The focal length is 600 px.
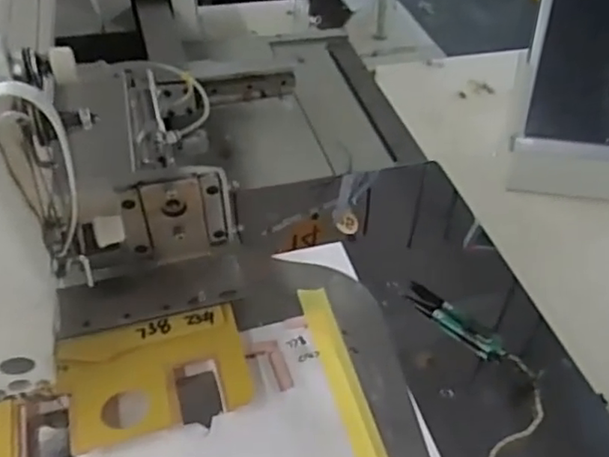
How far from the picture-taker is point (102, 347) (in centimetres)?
48.0

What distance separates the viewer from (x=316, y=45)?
2.928 ft

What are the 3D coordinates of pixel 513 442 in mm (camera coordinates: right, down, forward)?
(162, 166, 444)

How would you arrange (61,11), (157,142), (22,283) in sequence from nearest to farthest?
(22,283) < (157,142) < (61,11)

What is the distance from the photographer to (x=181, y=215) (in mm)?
506

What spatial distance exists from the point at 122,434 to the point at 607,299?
1.510 feet

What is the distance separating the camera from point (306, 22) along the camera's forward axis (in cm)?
104.3

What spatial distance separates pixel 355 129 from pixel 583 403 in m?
0.428

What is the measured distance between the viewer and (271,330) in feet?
1.716

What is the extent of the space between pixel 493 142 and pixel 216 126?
1.104ft

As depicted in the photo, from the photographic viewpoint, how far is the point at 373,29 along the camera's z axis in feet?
3.733

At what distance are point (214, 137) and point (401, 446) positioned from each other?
419 mm

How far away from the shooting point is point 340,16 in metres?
1.055

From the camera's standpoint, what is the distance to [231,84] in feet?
2.324

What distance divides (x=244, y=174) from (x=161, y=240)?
174 mm

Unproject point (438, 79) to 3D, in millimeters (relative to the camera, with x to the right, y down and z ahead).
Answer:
(193, -214, 854)

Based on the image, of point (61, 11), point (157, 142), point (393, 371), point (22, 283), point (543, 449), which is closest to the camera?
point (22, 283)

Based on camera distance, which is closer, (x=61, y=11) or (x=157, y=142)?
(x=157, y=142)

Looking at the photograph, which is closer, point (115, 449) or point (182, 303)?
point (115, 449)

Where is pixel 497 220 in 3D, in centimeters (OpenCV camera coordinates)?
(21.5, -0.9, 65.1)

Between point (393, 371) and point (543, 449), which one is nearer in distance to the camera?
point (543, 449)

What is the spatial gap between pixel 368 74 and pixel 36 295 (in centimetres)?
62.2

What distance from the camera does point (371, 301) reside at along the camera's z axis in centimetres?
54.5
